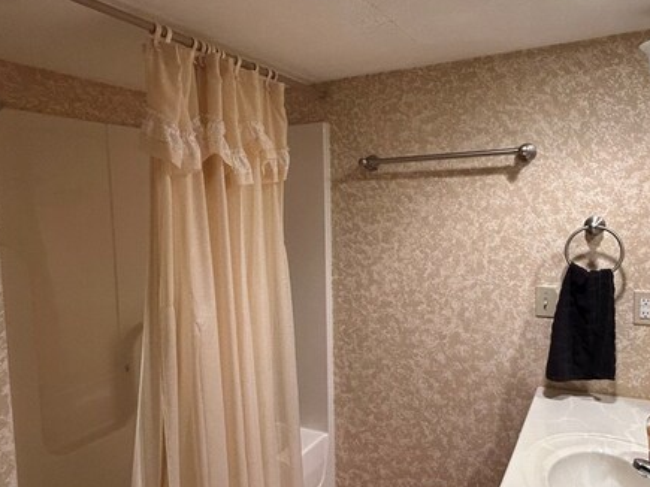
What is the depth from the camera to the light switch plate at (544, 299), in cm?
188.1
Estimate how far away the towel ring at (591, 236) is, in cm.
176.9
